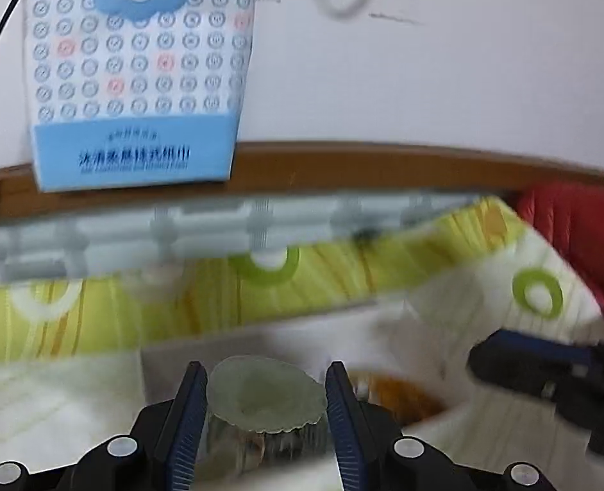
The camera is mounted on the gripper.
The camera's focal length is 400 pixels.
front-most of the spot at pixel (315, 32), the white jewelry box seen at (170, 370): The white jewelry box seen at (170, 370).
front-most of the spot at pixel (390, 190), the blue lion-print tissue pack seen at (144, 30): The blue lion-print tissue pack seen at (144, 30).
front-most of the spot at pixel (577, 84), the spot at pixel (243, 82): The spot at pixel (243, 82).
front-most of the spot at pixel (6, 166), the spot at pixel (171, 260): The spot at pixel (6, 166).
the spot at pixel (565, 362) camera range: 0.122 meters.
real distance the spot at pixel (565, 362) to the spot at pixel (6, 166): 0.407 meters.
